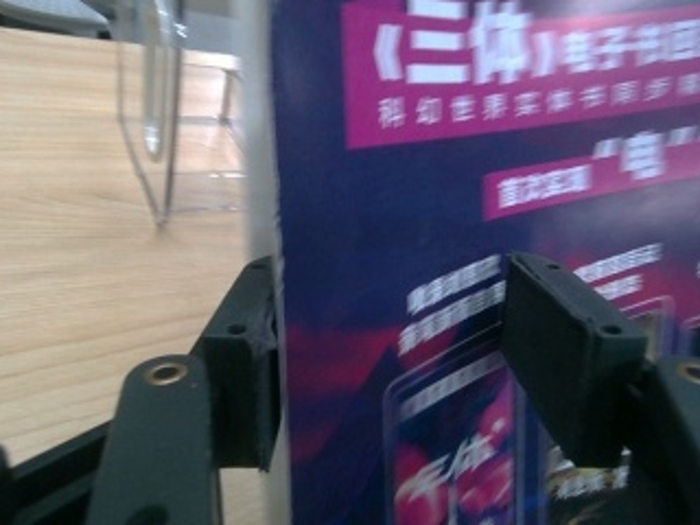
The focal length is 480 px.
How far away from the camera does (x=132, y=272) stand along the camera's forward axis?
0.768 ft

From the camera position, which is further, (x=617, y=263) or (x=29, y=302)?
(x=29, y=302)

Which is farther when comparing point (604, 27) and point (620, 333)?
point (604, 27)

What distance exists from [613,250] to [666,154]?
0.037 metres

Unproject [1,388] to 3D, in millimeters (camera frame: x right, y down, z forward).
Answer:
(-134, 48, 179)

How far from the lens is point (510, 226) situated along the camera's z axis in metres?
0.094

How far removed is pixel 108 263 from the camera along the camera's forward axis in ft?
0.766

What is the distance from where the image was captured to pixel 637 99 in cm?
11.6

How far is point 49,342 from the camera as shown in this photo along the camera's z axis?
0.651ft

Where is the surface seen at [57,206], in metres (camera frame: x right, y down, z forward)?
(-0.156, -0.030, 0.251)

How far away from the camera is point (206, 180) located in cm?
30.7

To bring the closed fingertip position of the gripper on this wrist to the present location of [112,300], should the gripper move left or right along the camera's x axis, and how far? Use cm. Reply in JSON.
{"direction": "left", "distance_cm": 12.2}

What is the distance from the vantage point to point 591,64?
0.364ft

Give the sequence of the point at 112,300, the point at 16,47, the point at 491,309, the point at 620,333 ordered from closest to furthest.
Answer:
the point at 620,333 → the point at 491,309 → the point at 112,300 → the point at 16,47

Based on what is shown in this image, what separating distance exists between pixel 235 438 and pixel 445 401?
0.135 ft

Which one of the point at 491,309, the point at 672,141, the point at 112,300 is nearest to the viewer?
the point at 491,309

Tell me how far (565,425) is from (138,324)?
0.634 ft

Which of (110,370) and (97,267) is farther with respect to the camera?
(97,267)

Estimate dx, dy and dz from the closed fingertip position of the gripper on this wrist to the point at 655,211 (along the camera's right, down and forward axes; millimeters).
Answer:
(64, -19, 2)

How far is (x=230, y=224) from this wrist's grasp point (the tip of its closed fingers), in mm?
191

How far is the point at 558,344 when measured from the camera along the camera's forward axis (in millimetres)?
76

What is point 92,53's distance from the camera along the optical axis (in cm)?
39.1

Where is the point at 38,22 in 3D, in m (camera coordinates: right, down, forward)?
(-1.004, -0.772, 1.505)

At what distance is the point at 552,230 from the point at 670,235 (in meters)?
0.037

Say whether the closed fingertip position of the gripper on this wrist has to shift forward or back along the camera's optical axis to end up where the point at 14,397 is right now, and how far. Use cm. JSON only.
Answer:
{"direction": "forward", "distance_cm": 6.6}

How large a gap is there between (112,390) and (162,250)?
0.081 meters

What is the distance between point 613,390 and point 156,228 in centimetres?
24.4
